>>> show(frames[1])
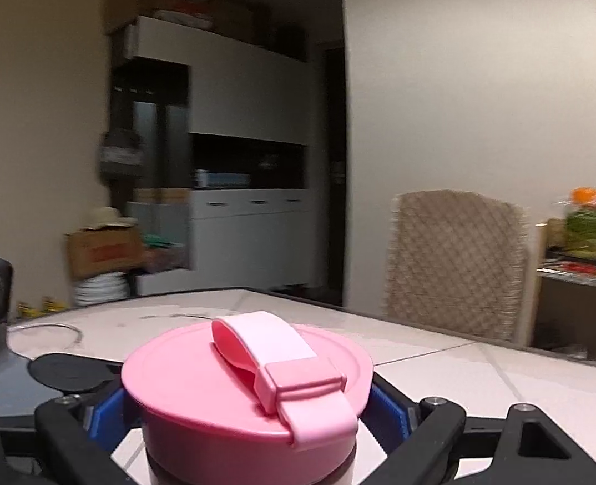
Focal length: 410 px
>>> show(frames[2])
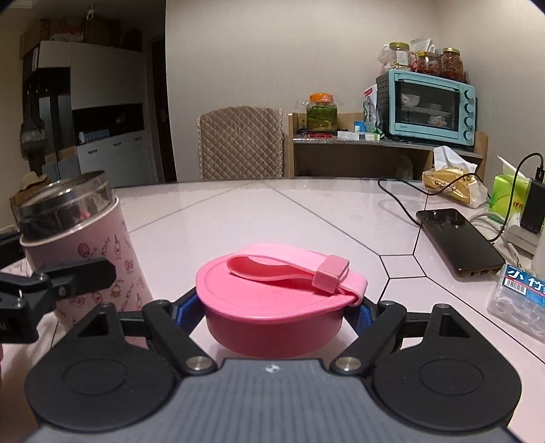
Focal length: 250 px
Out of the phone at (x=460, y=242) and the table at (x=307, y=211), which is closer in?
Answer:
the phone
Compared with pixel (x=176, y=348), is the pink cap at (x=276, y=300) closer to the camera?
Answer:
nope
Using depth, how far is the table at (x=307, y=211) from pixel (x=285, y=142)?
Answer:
0.95 metres
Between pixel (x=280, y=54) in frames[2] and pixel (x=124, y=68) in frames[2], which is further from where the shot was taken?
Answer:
pixel (x=124, y=68) in frames[2]
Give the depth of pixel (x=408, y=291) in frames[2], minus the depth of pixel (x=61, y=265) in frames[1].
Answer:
-1.86 metres
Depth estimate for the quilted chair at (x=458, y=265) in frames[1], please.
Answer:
1.13 metres
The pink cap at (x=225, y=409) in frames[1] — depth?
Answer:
0.10 metres
